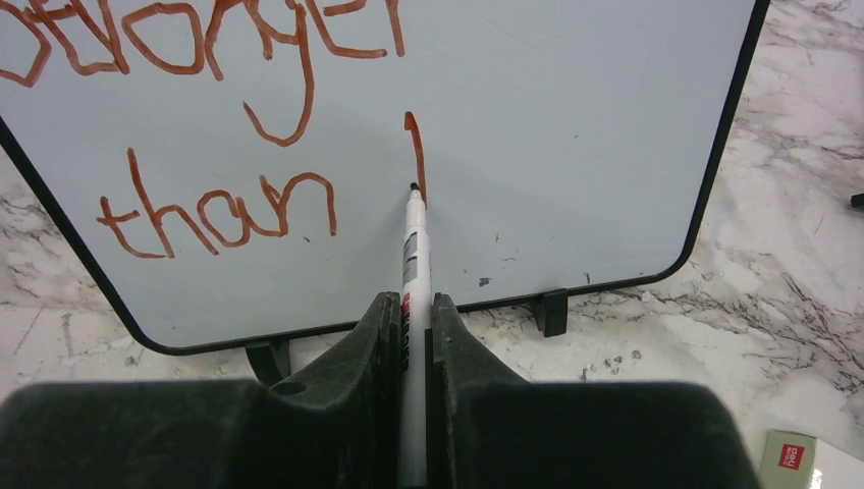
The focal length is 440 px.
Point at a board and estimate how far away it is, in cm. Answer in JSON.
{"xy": [226, 127], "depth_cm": 17.5}
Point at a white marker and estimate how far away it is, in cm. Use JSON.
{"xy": [415, 250], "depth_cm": 16.1}
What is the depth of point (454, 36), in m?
0.166
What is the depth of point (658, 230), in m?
0.232
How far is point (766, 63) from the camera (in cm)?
33.4
